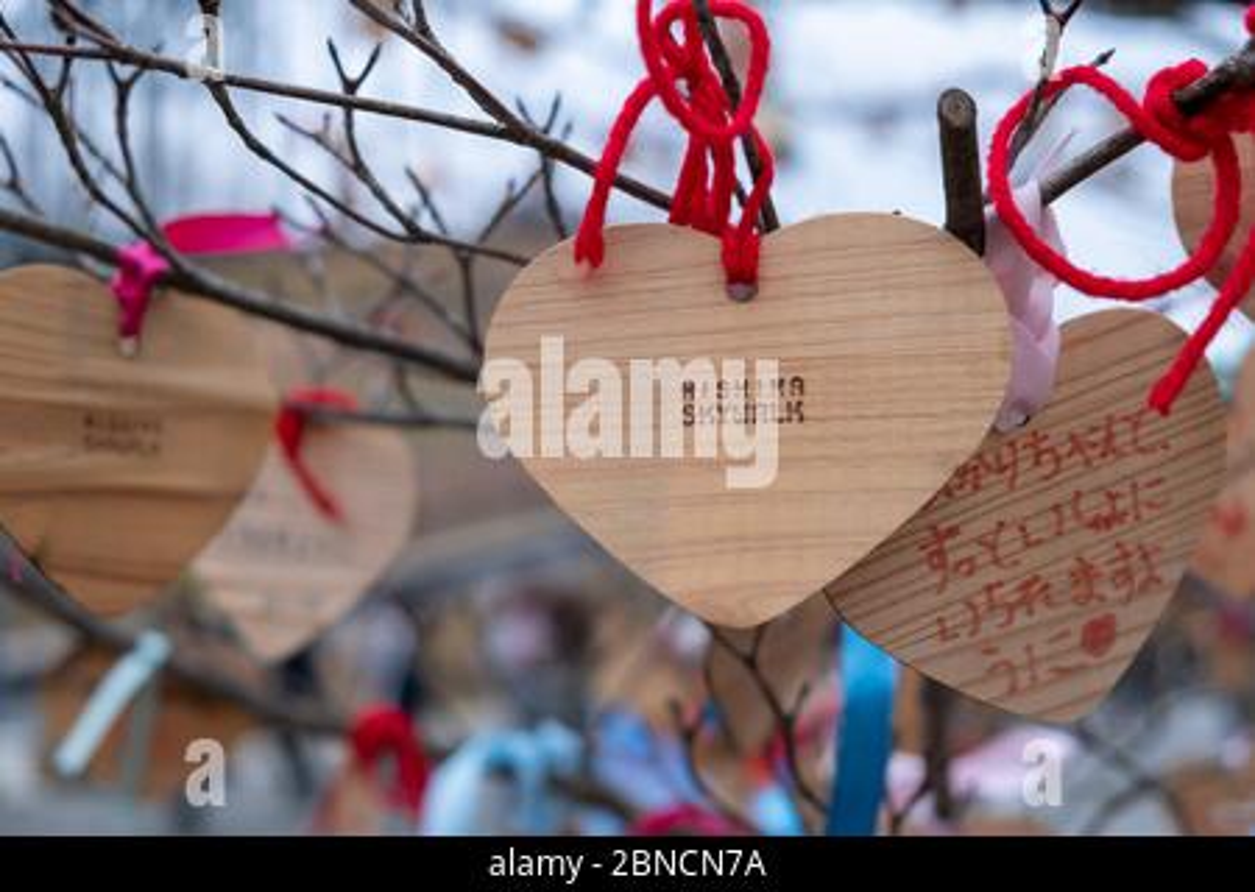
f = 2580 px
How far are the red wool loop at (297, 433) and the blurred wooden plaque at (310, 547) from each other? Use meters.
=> about 0.029 m
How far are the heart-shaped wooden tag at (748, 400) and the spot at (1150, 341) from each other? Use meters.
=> about 0.078 m
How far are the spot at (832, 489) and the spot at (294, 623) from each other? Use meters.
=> about 0.240 m
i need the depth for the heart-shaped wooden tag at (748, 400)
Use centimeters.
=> about 43.9 cm
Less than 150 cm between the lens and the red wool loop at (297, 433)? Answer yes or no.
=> yes
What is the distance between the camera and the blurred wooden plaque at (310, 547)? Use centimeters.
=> about 64.0 cm
